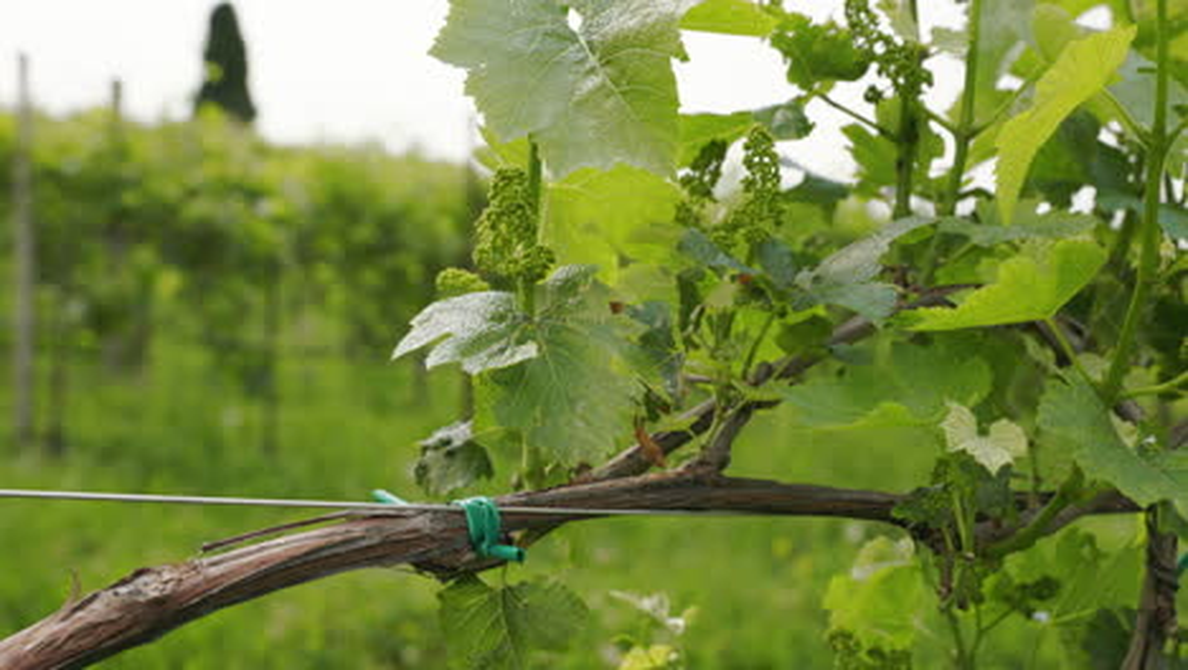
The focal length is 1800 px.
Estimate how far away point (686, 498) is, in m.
0.707
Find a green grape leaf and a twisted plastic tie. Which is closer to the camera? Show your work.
Green grape leaf: at (894, 389), depth ≈ 75.2 cm
Twisted plastic tie: at (475, 526), depth ≈ 66.9 cm
Compare the depths: 66.9 < 75.2
Closer to the camera: twisted plastic tie
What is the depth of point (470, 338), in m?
0.641
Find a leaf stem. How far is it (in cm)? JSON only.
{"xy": [1039, 518], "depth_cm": 73.9}
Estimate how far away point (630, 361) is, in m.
0.660
